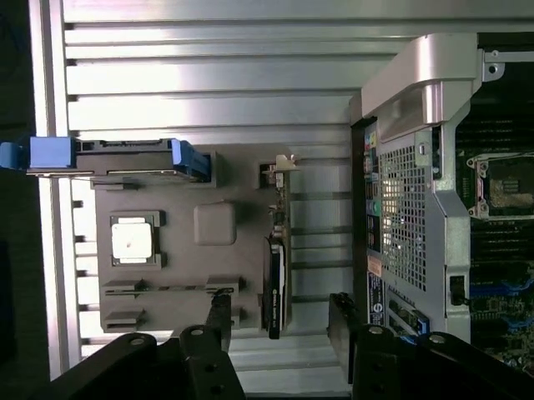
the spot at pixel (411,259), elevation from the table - 11.9 centimetres
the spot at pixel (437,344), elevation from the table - 28.5 centimetres
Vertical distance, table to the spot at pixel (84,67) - 0.0 centimetres
